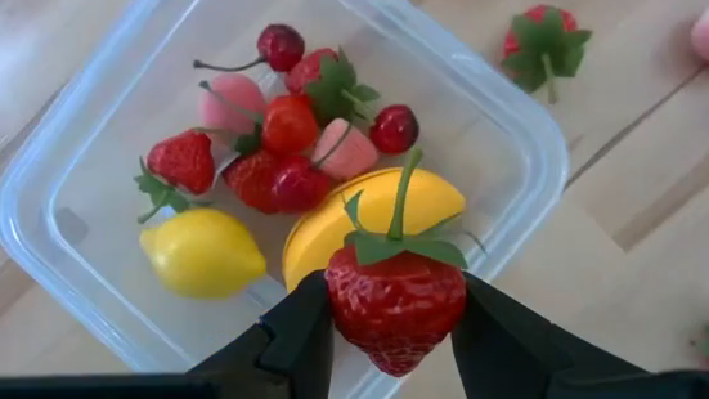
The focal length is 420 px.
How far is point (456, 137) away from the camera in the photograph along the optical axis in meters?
0.22

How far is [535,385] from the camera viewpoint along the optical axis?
0.203 ft

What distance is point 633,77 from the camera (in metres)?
0.21

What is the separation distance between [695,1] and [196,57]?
0.26 m

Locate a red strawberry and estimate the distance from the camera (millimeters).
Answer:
(396,304), 85 millimeters

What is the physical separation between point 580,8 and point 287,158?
16.6 centimetres

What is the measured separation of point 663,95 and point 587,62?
1.59 inches

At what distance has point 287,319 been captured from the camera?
7.5 centimetres

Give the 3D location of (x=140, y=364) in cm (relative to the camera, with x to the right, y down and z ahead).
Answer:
(-12.0, 9.3, 22.8)

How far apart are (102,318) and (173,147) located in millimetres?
112

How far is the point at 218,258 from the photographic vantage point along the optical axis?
193 mm

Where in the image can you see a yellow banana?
(375,213)

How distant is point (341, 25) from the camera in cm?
23.1

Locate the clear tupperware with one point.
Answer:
(542, 149)

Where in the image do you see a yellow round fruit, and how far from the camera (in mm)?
(203,254), 192 mm

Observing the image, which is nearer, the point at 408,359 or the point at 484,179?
the point at 408,359

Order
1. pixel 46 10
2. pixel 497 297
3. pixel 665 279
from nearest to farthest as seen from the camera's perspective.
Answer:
pixel 497 297, pixel 665 279, pixel 46 10

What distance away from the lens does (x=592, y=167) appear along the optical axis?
0.694 feet

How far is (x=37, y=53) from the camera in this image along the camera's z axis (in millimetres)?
266

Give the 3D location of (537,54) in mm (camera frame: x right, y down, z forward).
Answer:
(87, -69, 201)

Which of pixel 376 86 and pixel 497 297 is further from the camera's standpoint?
pixel 376 86
